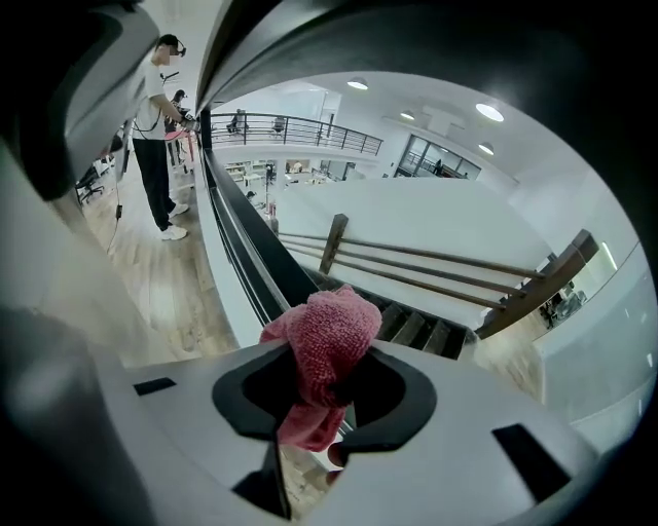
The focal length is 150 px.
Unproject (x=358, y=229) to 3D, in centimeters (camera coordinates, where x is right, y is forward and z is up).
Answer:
(43.5, 201.4, 41.0)

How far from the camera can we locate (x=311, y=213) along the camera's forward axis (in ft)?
8.97

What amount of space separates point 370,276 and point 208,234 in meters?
1.91

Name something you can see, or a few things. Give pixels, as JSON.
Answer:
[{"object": "dark handrail", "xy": [240, 231]}, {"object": "pink cloth", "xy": [328, 335]}, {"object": "person", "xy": [155, 133]}, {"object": "wood floor", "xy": [155, 294]}]

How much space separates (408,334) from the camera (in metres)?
1.33

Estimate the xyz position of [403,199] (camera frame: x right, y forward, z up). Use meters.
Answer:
(0.790, 1.422, 0.616)

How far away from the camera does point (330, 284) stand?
2.51 metres

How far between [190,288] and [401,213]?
1955 mm

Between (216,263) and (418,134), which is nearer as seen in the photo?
(216,263)

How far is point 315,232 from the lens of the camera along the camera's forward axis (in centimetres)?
280.6

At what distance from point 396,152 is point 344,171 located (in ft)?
10.76

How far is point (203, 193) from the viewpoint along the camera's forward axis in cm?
151.8

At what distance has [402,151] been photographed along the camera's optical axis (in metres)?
6.12

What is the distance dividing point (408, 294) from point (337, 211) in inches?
57.67

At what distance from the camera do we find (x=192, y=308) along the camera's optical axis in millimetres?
797

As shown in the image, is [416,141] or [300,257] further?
[416,141]

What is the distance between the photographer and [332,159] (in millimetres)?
5620

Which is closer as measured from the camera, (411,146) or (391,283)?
(391,283)
